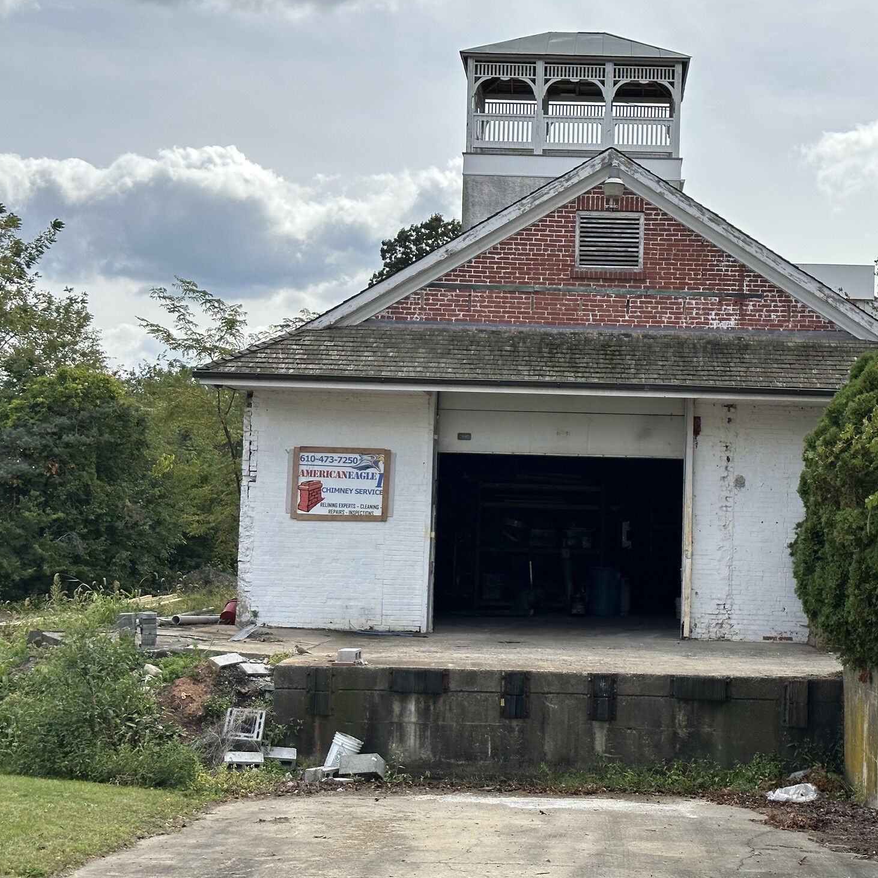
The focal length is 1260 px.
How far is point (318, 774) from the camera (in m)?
11.297
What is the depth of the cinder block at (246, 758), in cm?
1113.3
